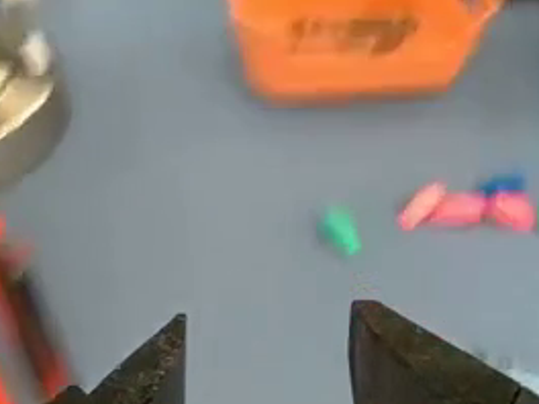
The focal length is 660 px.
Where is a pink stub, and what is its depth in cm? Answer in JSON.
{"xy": [427, 196], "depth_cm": 34.8}
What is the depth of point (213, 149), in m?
0.39
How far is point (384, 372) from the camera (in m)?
0.09
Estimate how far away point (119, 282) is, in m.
0.33
